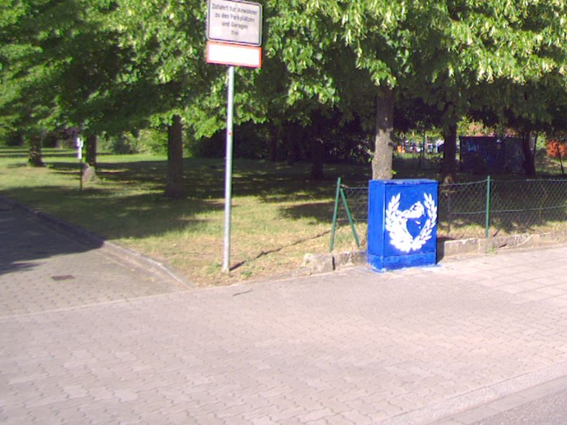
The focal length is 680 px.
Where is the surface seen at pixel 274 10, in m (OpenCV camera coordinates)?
(-0.10, -2.29, 8.09)

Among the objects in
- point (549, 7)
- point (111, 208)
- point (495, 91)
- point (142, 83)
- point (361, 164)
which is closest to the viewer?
point (549, 7)

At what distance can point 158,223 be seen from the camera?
11.1 metres

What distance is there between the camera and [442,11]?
816 cm

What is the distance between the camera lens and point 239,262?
312 inches

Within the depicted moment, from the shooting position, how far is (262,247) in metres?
8.87

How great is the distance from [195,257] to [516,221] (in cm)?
566

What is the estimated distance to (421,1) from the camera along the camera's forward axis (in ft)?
22.0

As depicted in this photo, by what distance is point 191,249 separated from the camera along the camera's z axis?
8.86 metres

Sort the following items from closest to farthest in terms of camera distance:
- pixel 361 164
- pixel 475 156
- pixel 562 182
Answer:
pixel 562 182 → pixel 475 156 → pixel 361 164

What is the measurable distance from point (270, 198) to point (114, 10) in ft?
23.5

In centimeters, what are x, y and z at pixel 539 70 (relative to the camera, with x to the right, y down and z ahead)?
(298, -158, 755)

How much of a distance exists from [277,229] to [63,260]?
9.72ft

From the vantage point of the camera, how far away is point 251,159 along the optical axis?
36262mm

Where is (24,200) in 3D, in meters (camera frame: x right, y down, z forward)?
(-5.23, -0.30, 15.52)

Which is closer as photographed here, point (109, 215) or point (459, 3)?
point (459, 3)

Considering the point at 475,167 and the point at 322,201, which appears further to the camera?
the point at 475,167

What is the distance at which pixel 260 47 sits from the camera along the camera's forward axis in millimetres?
7575

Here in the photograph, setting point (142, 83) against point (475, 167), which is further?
point (475, 167)

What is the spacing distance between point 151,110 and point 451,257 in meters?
7.65

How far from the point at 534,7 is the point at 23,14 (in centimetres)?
1109

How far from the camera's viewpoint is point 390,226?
771 cm

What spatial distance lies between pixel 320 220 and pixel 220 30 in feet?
15.9
